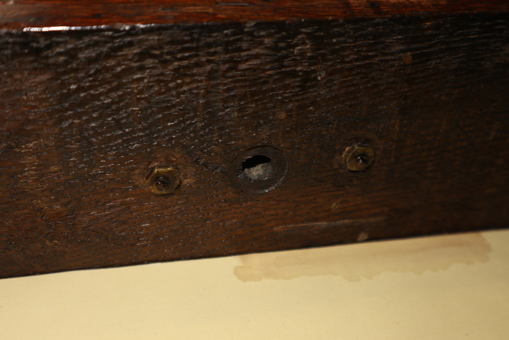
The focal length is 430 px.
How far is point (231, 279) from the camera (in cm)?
14.8
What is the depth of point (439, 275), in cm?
15.5
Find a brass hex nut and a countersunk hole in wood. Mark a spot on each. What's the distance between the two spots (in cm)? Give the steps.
Brass hex nut: at (163, 180), depth ≈ 13.5 cm
Countersunk hole in wood: at (258, 169), depth ≈ 14.6 cm
Offset in the image plane ≈ 3.0 cm
Depth offset = 14.6 − 13.5 = 1.1 cm
Total distance = √(offset in the image plane² + depth offset²) = √(3.0² + 1.1²) = 3.2 cm
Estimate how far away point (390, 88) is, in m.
0.14
